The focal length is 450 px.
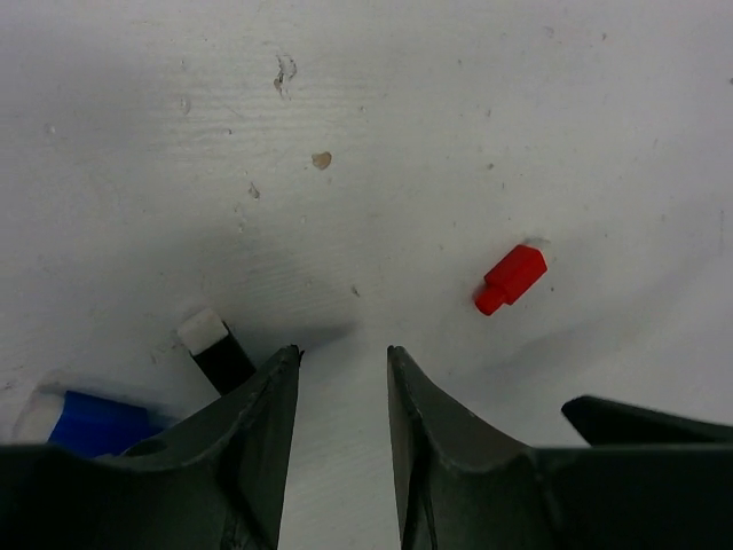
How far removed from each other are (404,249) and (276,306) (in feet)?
0.169

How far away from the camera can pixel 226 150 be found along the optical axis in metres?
0.127

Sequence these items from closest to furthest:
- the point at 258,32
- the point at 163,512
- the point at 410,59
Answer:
the point at 163,512
the point at 258,32
the point at 410,59

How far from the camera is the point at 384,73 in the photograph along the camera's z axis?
144 mm

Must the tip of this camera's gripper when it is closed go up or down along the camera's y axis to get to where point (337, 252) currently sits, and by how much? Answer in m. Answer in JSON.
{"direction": "up", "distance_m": 0.033}

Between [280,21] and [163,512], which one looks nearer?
[163,512]

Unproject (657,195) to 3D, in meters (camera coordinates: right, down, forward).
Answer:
(0.153, -0.045, 0.238)

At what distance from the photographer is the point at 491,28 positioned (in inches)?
6.26

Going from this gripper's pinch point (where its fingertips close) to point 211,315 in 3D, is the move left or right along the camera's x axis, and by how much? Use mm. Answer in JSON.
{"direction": "left", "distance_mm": 42}

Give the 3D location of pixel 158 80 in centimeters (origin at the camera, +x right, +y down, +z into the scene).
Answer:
(-5.6, -5.1, 11.4)

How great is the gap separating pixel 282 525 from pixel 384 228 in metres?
0.121

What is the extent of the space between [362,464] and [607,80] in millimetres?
197

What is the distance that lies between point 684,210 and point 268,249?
0.796 ft

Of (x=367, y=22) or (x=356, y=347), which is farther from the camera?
(x=356, y=347)

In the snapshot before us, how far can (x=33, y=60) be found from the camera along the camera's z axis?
0.333 feet

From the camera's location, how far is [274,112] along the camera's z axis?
131 mm

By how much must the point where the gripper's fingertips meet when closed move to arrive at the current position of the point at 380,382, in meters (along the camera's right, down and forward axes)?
(0.011, 0.017, 0.030)

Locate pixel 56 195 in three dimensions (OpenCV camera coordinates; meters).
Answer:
(-0.079, -0.021, 0.110)

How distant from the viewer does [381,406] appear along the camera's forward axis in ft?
0.596

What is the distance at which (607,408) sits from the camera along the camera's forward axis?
0.536 ft

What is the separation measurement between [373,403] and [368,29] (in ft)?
0.440

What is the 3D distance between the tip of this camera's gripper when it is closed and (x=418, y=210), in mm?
58

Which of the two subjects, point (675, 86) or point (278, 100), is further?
point (675, 86)

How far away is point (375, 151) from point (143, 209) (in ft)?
0.241

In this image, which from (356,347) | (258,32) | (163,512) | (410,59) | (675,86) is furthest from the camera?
(675,86)

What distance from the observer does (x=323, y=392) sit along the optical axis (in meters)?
0.166

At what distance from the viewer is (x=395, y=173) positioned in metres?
0.156
